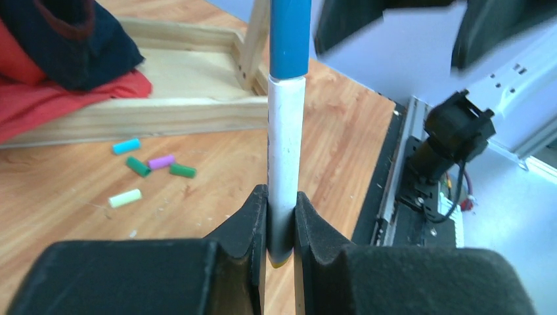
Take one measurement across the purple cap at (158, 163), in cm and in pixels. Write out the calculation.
True span ~ 3.1 cm
Edges: (148, 166), (174, 159)
Span in pixels = sqrt((174 - 148)**2 + (166 - 159)**2) = 27 px
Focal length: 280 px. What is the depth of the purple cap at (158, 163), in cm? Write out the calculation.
Distance = focal length * true span / span in pixels = 280 * 3.1 / 27 = 32.1 cm
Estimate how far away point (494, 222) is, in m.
0.49
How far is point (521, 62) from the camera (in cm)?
37.9
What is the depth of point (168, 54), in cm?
51.1
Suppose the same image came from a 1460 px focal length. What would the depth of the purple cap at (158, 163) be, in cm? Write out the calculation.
Distance = focal length * true span / span in pixels = 1460 * 3.1 / 27 = 167.6 cm
